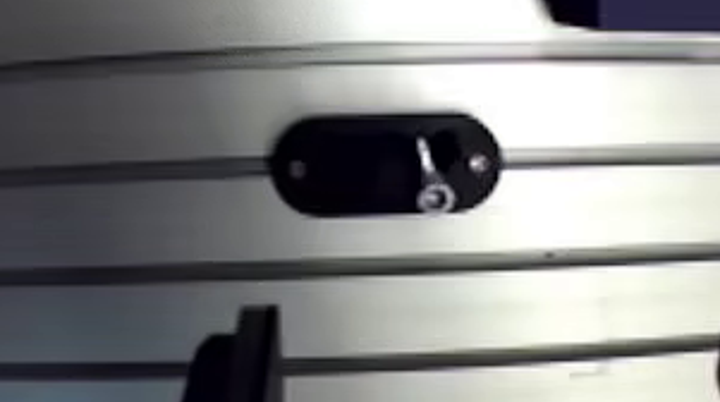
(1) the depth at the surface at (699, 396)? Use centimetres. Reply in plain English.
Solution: I'd say 46.1 centimeters.
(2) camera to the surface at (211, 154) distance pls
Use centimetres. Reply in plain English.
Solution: 41.8 centimeters from the camera.
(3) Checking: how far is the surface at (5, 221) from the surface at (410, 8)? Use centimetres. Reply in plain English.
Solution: 21.6 centimeters
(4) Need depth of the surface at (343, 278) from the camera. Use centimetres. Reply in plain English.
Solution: 43.5 centimeters from the camera.
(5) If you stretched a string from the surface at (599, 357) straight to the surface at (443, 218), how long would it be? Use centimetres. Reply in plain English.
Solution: About 11.2 centimeters.
